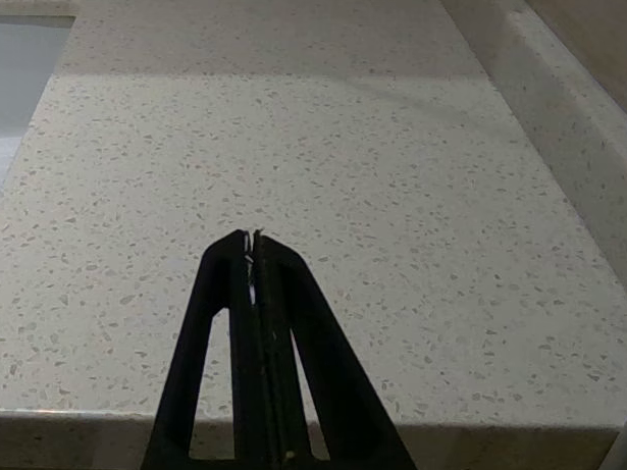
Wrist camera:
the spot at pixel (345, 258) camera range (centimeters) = 31.4
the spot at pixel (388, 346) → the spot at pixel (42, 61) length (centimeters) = 43.1
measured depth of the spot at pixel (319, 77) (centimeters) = 45.4
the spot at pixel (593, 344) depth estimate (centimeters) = 29.3
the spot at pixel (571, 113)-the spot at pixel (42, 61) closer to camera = spot at pixel (571, 113)
